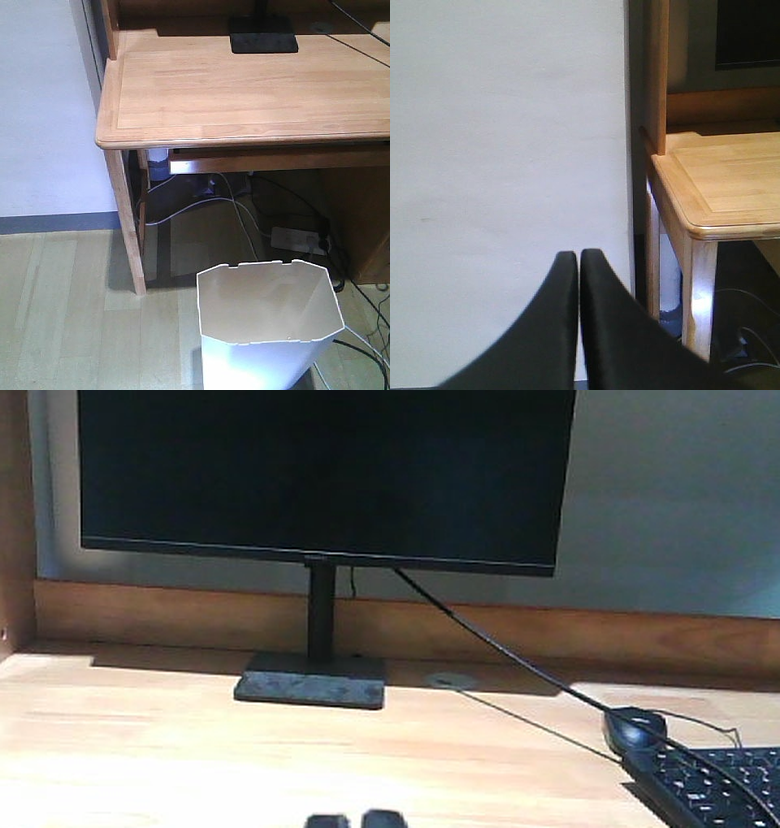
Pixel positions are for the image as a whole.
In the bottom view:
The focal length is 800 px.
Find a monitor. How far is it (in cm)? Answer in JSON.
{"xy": [326, 431], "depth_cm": 86.6}
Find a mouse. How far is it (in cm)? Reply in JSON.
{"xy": [634, 732], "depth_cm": 81.9}
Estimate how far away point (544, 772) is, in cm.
77.1
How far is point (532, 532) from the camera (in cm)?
88.5
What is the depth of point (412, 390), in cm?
84.9
